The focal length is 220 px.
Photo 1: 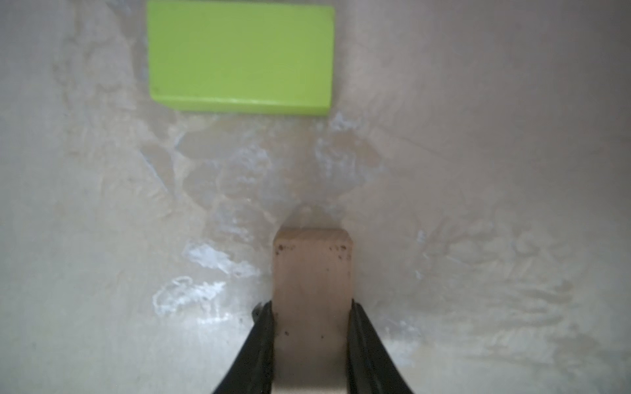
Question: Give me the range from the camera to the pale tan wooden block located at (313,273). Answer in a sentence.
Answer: The camera is separated from the pale tan wooden block located at (313,273) by 8.2 cm.

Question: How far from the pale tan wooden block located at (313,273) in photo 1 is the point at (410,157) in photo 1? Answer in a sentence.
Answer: The distance from the point at (410,157) in photo 1 to the pale tan wooden block located at (313,273) in photo 1 is 5.9 cm.

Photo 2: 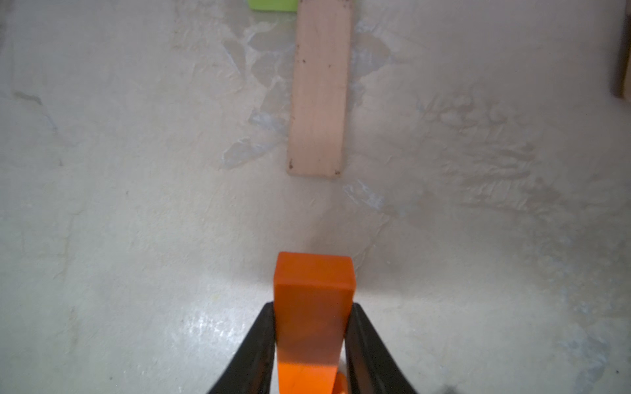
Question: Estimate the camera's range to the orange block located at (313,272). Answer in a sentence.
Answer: The camera sees the orange block located at (313,272) at a depth of 8.4 cm.

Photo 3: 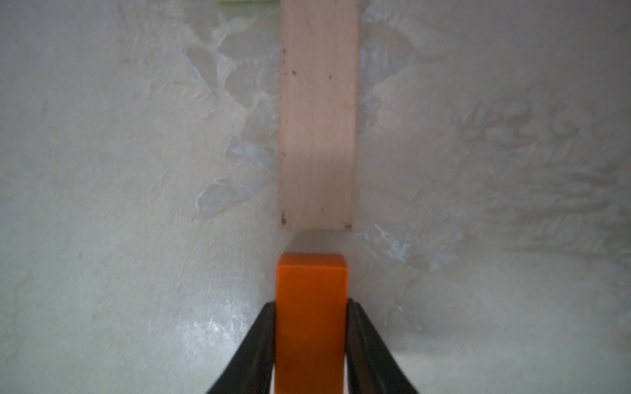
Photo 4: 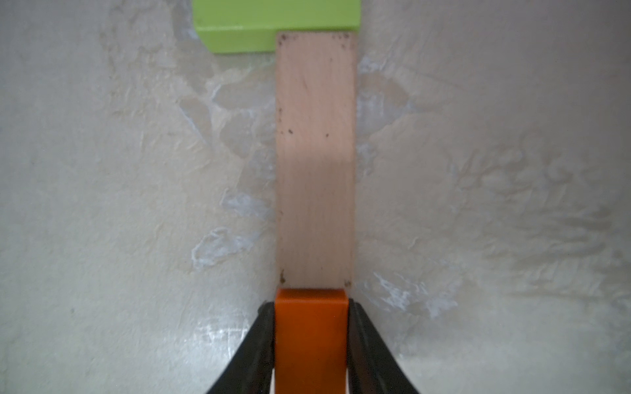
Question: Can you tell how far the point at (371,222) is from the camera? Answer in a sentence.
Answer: The camera sees the point at (371,222) at a depth of 9.8 cm.

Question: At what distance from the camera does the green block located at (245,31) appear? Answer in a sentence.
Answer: The distance between the camera and the green block located at (245,31) comes out to 8.2 cm.

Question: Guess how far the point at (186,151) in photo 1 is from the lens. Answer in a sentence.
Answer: The image puts the point at (186,151) in photo 1 at a depth of 9.1 cm.

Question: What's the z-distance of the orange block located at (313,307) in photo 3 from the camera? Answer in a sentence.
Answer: The camera sees the orange block located at (313,307) in photo 3 at a depth of 8.4 cm.

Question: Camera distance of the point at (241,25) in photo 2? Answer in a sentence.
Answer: Measured from the camera, the point at (241,25) in photo 2 is 13.1 cm away.

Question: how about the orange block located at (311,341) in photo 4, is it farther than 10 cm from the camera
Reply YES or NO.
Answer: NO

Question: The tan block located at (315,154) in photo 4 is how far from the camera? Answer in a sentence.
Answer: The tan block located at (315,154) in photo 4 lies at roughly 8.3 cm from the camera.

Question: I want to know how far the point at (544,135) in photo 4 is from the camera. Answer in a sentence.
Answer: The point at (544,135) in photo 4 lies at roughly 9.6 cm from the camera.

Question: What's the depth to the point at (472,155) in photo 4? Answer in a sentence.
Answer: The camera sees the point at (472,155) in photo 4 at a depth of 9.7 cm.

